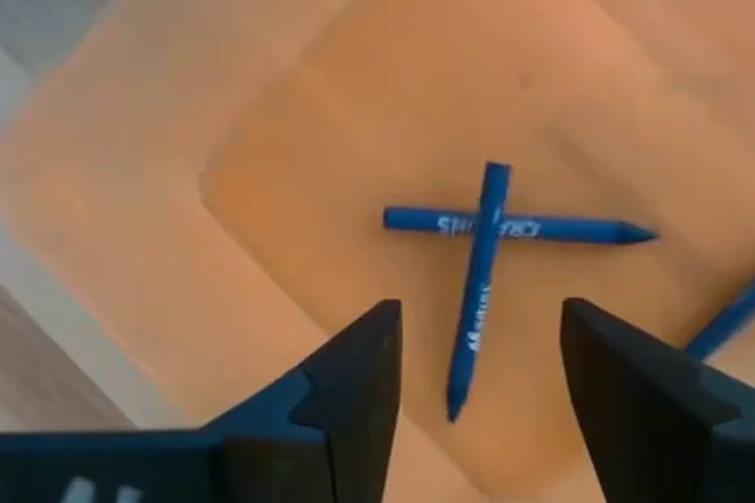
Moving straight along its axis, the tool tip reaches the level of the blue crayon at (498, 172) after 6.8 centimetres.
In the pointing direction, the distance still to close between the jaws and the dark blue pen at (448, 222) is 6.5 centimetres.
